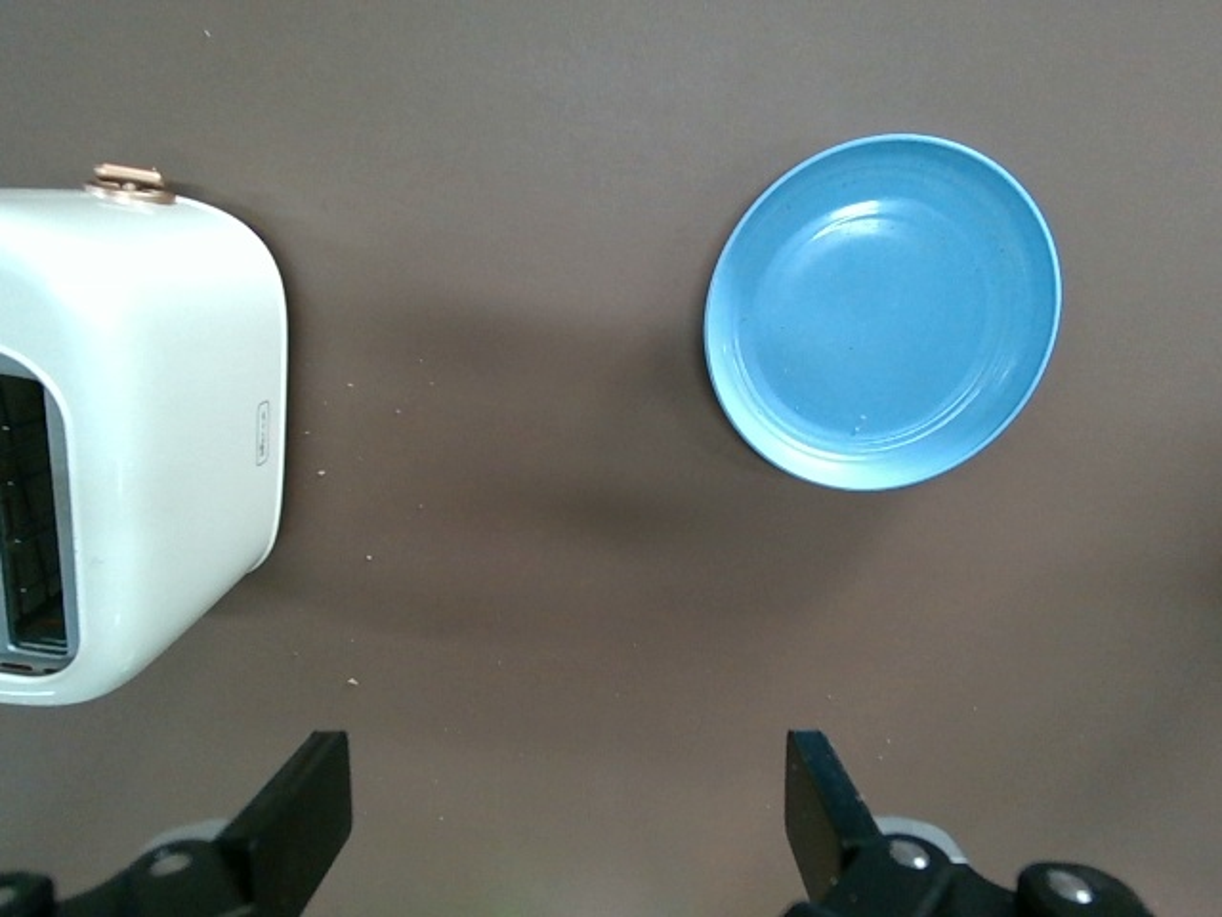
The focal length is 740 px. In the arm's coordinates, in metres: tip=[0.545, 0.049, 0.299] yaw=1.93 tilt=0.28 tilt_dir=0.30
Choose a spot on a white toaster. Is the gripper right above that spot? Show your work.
White toaster: at (142, 300)
Going straight down, the gripper lands at: (607, 385)
Offset right in the picture: about -0.187 m
Offset up in the picture: about 0.074 m
Picture right, in the arm's axes = (cos(yaw), sin(yaw)) = (cos(1.93), sin(1.93)) = (-0.352, 0.936)
Picture up, in the arm's axes = (-sin(yaw), cos(yaw)) = (-0.936, -0.352)
Move = offset right * picture right + offset up * picture up = -0.187 * (-0.352, 0.936) + 0.074 * (-0.936, -0.352) = (-0.003, -0.201) m
New position = tip + move = (0.545, 0.049) + (-0.003, -0.201) = (0.542, -0.152) m
Distance to move = sqrt((-0.003)^2 + (-0.201)^2) = 0.201 m
Lined up (within 0.02 m)? 0.201 >= 0.02, so no
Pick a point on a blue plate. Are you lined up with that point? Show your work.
Blue plate: at (884, 310)
Going straight down, the gripper lands at: (607, 385)
Offset right in the picture: about 0.162 m
Offset up in the picture: about 0.044 m
Picture right, in the arm's axes = (cos(yaw), sin(yaw)) = (cos(1.93), sin(1.93)) = (-0.352, 0.936)
Picture up, in the arm's axes = (-sin(yaw), cos(yaw)) = (-0.936, -0.352)
Move = offset right * picture right + offset up * picture up = 0.162 * (-0.352, 0.936) + 0.044 * (-0.936, -0.352) = (-0.098, 0.136) m
New position = tip + move = (0.545, 0.049) + (-0.098, 0.136) = (0.447, 0.185) m
Distance to move = sqrt((-0.098)^2 + 0.136^2) = 0.168 m
Lined up (within 0.02 m)? 0.168 >= 0.02, so no
